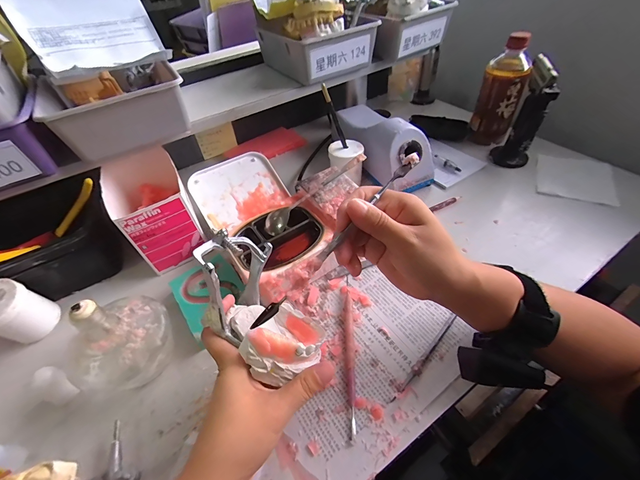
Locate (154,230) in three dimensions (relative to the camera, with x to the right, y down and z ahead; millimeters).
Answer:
(-207, -12, 361)

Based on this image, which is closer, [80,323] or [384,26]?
[80,323]

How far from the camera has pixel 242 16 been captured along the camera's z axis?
0.690 meters

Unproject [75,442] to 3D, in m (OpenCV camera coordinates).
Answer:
(-0.233, 0.193, 0.276)

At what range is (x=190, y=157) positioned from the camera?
22.92 inches

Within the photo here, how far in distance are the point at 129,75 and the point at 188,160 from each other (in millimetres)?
215

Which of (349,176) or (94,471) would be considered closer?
(94,471)

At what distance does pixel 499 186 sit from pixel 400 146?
0.180 meters

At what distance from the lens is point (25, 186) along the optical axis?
340 mm

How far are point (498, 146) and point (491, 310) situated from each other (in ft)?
1.389

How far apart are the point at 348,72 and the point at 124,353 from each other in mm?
504

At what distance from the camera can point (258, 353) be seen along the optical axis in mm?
222

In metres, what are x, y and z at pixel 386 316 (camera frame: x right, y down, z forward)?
(0.077, 0.089, 0.337)

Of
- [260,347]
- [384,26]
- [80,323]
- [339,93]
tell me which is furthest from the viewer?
[339,93]

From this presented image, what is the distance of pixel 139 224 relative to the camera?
347mm

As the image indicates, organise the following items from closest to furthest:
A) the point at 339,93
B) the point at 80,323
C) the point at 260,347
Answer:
the point at 260,347, the point at 80,323, the point at 339,93

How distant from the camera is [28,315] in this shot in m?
0.323

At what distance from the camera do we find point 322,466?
0.817ft

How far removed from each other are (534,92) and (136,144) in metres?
0.581

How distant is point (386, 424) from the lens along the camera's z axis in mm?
265

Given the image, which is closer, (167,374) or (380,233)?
(380,233)

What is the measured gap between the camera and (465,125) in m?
0.588

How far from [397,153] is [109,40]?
1.376 ft
